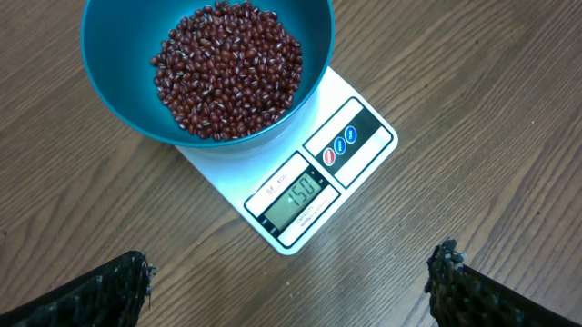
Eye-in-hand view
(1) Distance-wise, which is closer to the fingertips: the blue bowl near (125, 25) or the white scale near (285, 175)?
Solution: the white scale
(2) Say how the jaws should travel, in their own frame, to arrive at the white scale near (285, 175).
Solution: left: 0.005 m; down: 0.050 m; forward: 0.157 m
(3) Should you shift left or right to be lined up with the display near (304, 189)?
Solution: right
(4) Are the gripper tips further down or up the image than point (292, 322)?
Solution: up
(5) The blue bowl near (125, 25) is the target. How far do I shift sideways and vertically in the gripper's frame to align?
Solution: left: 0.128 m; up: 0.069 m
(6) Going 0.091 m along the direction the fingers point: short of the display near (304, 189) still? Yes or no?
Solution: yes
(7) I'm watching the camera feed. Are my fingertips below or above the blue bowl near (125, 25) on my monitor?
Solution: below
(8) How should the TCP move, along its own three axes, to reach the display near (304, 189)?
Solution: right: 0.011 m; down: 0.062 m; forward: 0.153 m
